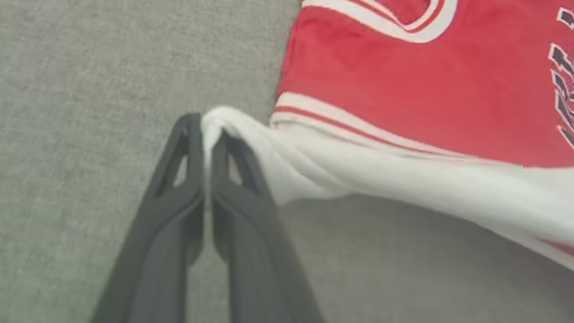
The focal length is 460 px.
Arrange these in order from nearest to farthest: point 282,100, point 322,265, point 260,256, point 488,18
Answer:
1. point 260,256
2. point 322,265
3. point 282,100
4. point 488,18

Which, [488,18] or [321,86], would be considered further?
[488,18]

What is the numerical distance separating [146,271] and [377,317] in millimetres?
113

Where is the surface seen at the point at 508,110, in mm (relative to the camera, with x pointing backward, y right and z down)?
(-245, 112, -27)

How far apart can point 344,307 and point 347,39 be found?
0.441 feet

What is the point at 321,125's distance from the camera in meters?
0.187

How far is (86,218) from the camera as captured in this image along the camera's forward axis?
0.137 m

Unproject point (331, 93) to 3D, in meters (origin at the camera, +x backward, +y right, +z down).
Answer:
(-0.204, 0.020, -0.031)

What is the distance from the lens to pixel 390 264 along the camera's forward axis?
0.173 metres

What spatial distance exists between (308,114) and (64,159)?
0.096 meters

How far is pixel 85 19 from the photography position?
179 millimetres

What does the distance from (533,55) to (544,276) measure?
0.136 meters

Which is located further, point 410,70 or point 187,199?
point 410,70

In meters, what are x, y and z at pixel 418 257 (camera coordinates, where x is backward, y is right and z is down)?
(-0.180, 0.047, 0.034)

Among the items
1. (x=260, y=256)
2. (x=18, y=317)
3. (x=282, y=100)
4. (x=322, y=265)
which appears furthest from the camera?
(x=282, y=100)

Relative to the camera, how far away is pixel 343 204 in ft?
0.586

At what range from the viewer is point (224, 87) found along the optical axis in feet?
0.616

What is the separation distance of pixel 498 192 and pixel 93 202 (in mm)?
120

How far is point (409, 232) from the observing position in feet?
0.603

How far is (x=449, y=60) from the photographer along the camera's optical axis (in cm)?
25.3

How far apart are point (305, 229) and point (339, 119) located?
0.052 meters

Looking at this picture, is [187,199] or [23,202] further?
[23,202]

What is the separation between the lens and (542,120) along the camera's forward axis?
0.250 m
